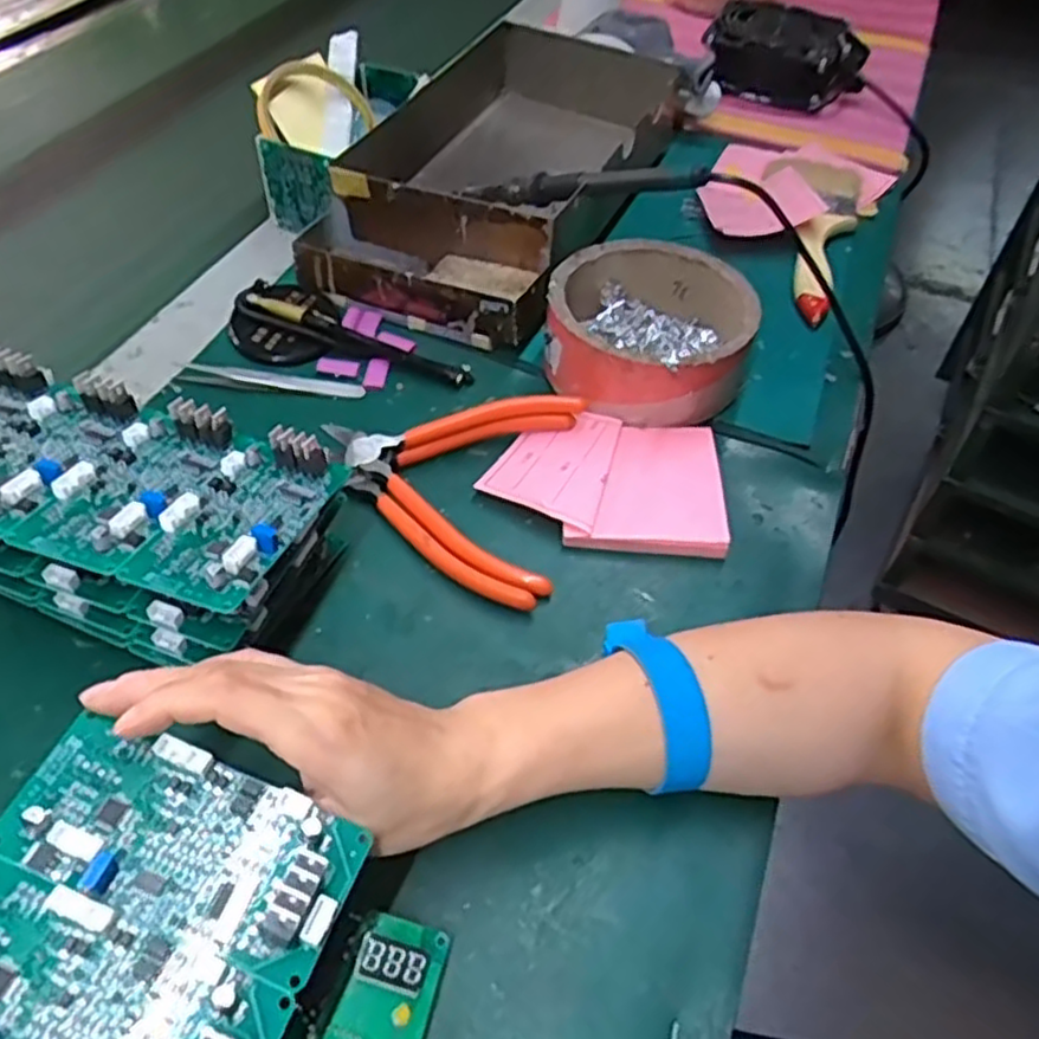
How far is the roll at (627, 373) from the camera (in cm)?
49.8
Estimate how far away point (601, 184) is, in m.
0.53
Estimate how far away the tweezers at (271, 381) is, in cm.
49.4
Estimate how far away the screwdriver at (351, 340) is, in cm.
51.1
